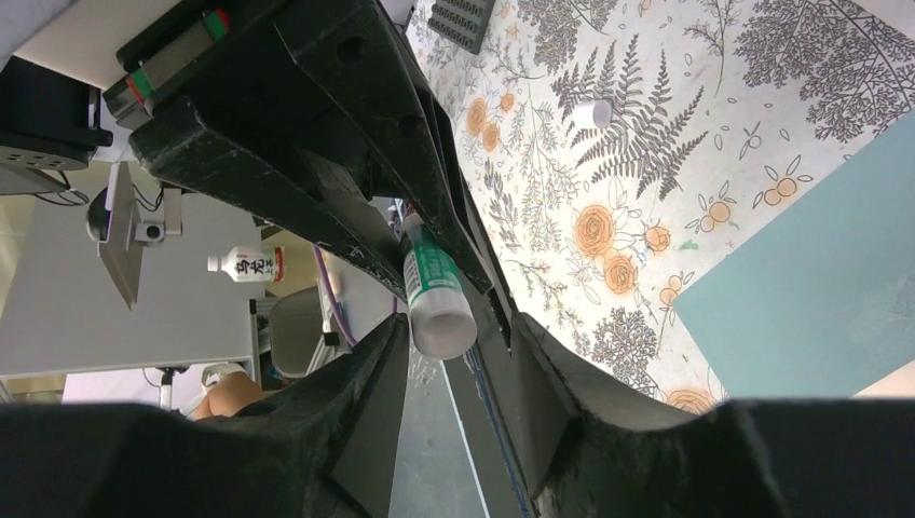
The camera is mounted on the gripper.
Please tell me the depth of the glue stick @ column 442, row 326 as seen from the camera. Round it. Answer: about 14 cm
